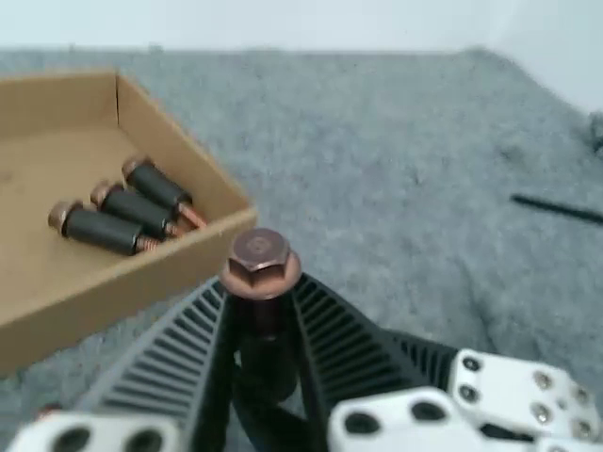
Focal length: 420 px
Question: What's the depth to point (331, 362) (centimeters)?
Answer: approx. 8.9 centimeters

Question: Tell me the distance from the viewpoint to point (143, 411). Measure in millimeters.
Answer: approx. 77 millimeters

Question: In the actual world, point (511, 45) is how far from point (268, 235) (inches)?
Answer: approx. 24.0 inches

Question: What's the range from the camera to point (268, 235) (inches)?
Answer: approx. 4.6 inches

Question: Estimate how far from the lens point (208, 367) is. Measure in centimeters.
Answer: approx. 8.9 centimeters

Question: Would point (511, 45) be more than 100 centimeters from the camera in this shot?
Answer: no

